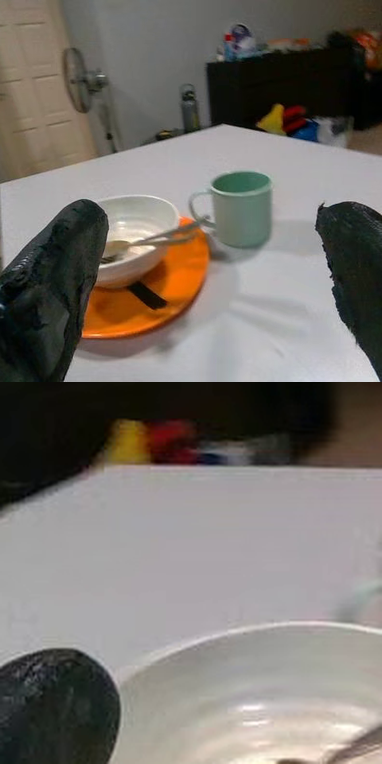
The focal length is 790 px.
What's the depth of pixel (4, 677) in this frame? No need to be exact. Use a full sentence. The distance between the camera and pixel (4, 677) comes out to 9 centimetres.
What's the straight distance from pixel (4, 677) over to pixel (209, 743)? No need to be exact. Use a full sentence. Pixel (4, 677) and pixel (209, 743) are 26 centimetres apart.
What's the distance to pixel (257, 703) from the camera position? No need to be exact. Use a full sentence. From the viewpoint of this photo, pixel (257, 703) is 35 centimetres away.
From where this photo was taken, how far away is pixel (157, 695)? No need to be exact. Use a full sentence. Judging by eye, pixel (157, 695) is 34 centimetres from the camera.
